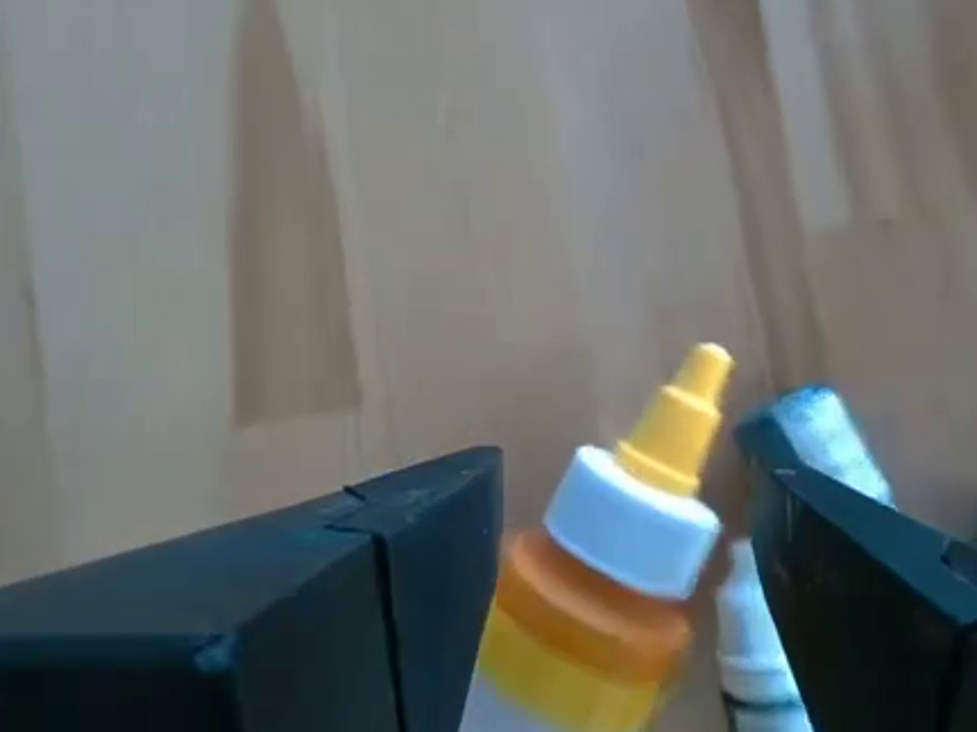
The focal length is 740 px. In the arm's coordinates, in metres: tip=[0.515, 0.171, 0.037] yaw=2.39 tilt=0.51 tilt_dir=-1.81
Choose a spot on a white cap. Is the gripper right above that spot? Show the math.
White cap: at (638, 531)
Spot straight below the gripper: (641, 475)
Gap right in the image ~ 0.000 m
Gap up in the image ~ -0.008 m
Image right, in the arm's axes = (cos(yaw), sin(yaw)) = (cos(2.39), sin(2.39)) = (-0.731, 0.683)
Image up, in the arm's axes = (-sin(yaw), cos(yaw)) = (-0.683, -0.731)
Move = gap right * image right + gap up * image up = 0.000 * (-0.731, 0.683) + (-0.008) * (-0.683, -0.731) = (0.005, 0.006) m
New position = tip + move = (0.515, 0.171) + (0.005, 0.006) = (0.520, 0.177) m
Length of the move = sqrt(0.005**2 + 0.006**2) = 0.008 m
Lined up (within 0.02 m)? 0.008 < 0.02, so yes
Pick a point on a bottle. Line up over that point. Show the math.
Bottle: at (588, 626)
Spot straight below the gripper: (641, 475)
Gap right in the image ~ -0.007 m
Gap up in the image ~ -0.023 m
Image right, in the arm's axes = (cos(yaw), sin(yaw)) = (cos(2.39), sin(2.39)) = (-0.731, 0.683)
Image up, in the arm's axes = (-sin(yaw), cos(yaw)) = (-0.683, -0.731)
Move = gap right * image right + gap up * image up = -0.007 * (-0.731, 0.683) + (-0.023) * (-0.683, -0.731) = (0.021, 0.012) m
New position = tip + move = (0.515, 0.171) + (0.021, 0.012) = (0.536, 0.183) m
Length of the move = sqrt(0.021**2 + 0.012**2) = 0.024 m
Already lined up (within 0.02 m)? 0.024 >= 0.02, so no
